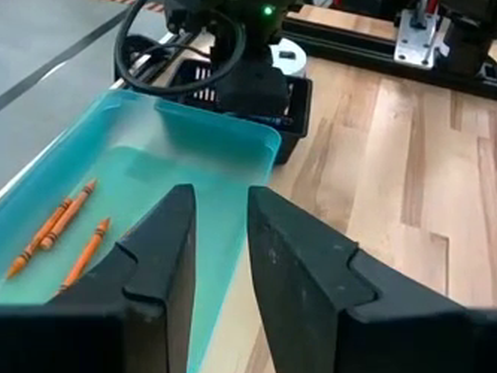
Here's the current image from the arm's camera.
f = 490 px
- Tell me how much farther the gripper must advance to line up with the orange crayon located at (x=57, y=230). Report lengths in cm. Digits only.
= 26.2
- With depth held fixed, what translation aligns the gripper with the orange crayon located at (x=57, y=230)? Report lengths in cm.
= left by 11.6, then down by 17.4
